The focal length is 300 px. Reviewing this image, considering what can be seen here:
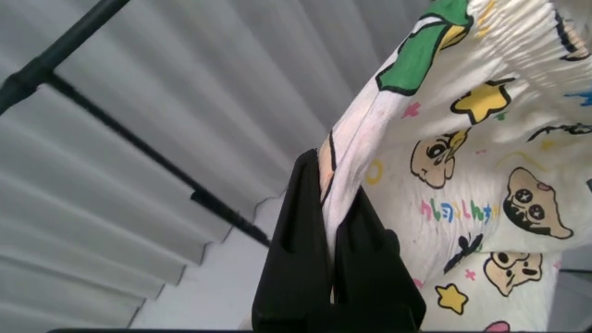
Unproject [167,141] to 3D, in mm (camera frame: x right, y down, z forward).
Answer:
(-540, -108, 1292)

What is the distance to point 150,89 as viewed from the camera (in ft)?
3.791

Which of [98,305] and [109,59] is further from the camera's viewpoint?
[98,305]

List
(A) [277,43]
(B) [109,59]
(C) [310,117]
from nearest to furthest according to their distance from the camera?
1. (B) [109,59]
2. (A) [277,43]
3. (C) [310,117]

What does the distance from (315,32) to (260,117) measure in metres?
0.429

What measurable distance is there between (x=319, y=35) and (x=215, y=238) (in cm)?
116.4

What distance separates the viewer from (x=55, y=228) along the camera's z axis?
126.1cm

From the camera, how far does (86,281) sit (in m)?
1.478

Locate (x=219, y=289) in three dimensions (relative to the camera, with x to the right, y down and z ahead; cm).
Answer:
(-37.1, 61.4, 150.5)

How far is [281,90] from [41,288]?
1.459 meters

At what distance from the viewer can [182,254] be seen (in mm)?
1608

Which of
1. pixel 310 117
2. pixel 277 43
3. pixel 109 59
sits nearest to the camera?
pixel 109 59

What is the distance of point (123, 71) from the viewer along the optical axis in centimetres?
109.2

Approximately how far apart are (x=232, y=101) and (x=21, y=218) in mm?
955

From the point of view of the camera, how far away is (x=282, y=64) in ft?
4.163

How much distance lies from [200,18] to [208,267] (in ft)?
3.997

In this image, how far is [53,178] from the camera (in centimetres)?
116.5

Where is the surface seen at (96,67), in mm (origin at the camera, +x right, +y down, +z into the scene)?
(-698, -351, 1059)

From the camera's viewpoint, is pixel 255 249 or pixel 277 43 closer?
pixel 277 43

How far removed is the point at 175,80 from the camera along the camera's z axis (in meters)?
1.172

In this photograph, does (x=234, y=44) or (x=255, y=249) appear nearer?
(x=234, y=44)

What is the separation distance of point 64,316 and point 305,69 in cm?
171.4

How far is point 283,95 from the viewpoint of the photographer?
136.8 centimetres
